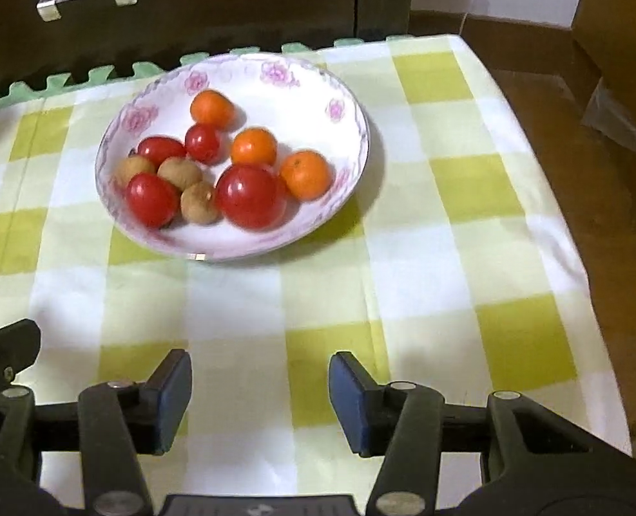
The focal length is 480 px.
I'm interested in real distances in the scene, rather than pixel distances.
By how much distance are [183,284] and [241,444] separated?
0.107 metres

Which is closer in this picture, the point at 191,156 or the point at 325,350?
the point at 325,350

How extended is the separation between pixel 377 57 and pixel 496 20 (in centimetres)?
55.7

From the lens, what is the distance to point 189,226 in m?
0.301

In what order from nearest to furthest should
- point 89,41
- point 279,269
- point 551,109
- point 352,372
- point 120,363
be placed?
point 352,372 → point 120,363 → point 279,269 → point 89,41 → point 551,109

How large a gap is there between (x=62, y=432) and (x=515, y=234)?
0.960 feet

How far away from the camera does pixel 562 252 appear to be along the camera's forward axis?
0.978 feet

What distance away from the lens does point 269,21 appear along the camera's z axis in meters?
0.384

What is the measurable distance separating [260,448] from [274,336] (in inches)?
2.56

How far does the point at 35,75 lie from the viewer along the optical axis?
1.299 ft

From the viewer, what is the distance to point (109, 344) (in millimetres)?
270

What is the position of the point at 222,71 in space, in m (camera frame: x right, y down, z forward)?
(-0.073, -0.147, 0.353)

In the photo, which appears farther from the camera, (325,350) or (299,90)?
(299,90)

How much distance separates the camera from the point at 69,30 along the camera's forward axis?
36.3 cm

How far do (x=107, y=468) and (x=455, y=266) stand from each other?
0.262 m

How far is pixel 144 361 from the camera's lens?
0.266 metres

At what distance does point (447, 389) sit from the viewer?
25.6 cm

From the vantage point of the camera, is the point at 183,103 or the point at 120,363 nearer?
the point at 120,363

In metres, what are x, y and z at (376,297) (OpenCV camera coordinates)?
(0.035, 0.024, 0.286)

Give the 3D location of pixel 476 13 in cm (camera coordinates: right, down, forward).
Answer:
(30.7, -44.8, 77.9)

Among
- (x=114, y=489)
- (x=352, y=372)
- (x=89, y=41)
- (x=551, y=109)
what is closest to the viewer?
(x=114, y=489)

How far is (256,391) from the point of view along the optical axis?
10.15 inches

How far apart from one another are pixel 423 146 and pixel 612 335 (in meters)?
0.443
